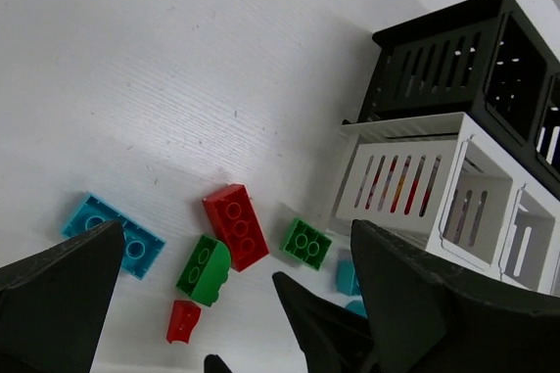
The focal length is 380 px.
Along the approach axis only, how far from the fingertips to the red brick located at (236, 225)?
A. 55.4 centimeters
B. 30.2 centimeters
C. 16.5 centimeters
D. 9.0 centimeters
D.
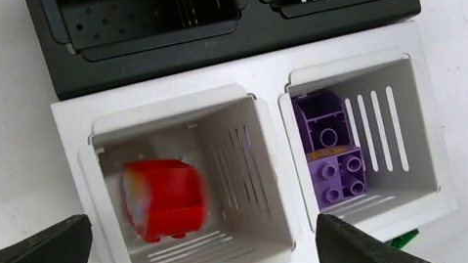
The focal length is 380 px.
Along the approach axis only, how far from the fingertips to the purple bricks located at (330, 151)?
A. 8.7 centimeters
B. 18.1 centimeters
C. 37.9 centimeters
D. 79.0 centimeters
A.
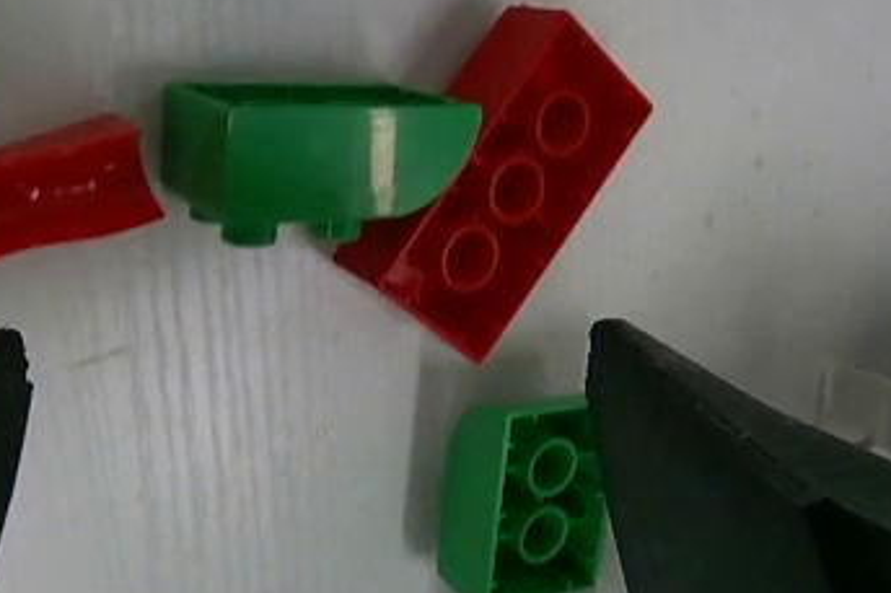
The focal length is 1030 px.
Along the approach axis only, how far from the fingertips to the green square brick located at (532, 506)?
1.2 centimeters.
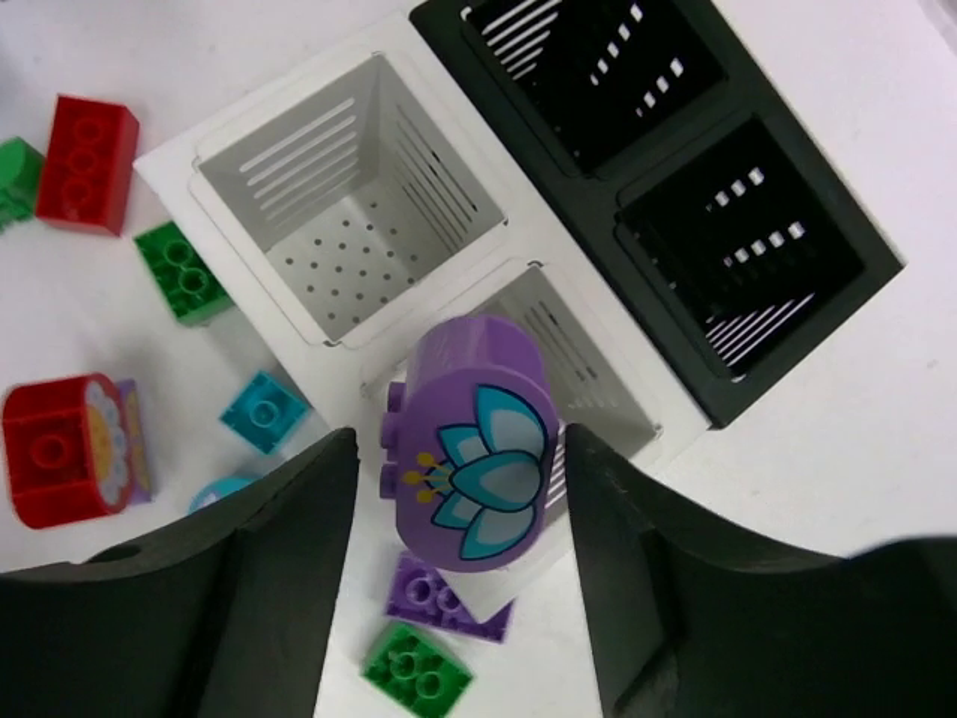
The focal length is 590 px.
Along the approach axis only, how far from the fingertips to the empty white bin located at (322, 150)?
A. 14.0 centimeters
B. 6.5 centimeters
A.
